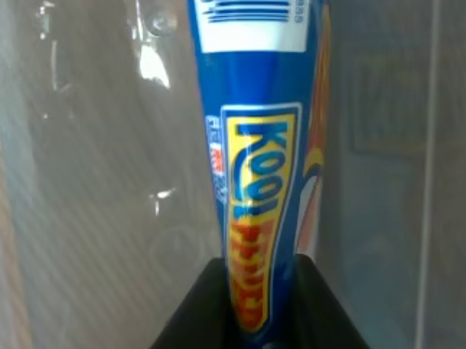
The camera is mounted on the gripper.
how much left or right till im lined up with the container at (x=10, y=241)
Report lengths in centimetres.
8.5 centimetres to the left.

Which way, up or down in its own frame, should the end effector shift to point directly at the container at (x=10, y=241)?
Move down.

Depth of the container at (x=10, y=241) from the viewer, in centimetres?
The container at (x=10, y=241) sits about 15.9 centimetres away.

